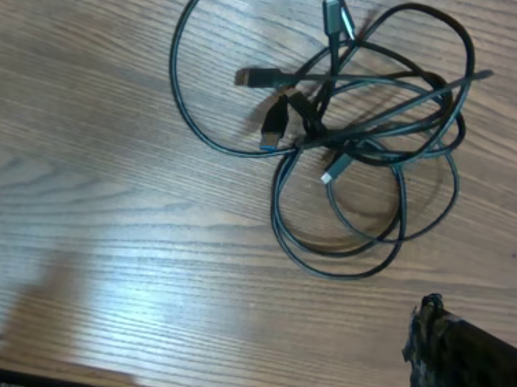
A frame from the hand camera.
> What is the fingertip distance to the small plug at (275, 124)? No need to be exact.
25 cm
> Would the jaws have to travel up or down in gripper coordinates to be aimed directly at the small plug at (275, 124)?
down
